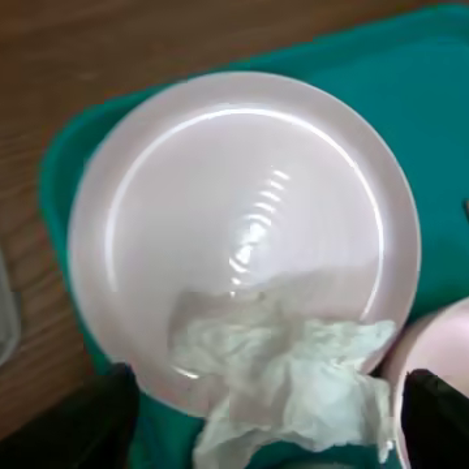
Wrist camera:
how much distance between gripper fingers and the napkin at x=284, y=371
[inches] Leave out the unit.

5.6

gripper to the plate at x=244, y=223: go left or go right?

left

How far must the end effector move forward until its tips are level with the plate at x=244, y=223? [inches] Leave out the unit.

5.9

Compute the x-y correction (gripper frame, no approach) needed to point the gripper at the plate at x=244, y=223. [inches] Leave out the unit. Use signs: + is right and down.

[-0.6, 1.1]

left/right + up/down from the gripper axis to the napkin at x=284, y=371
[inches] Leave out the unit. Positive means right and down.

[0.3, 3.8]

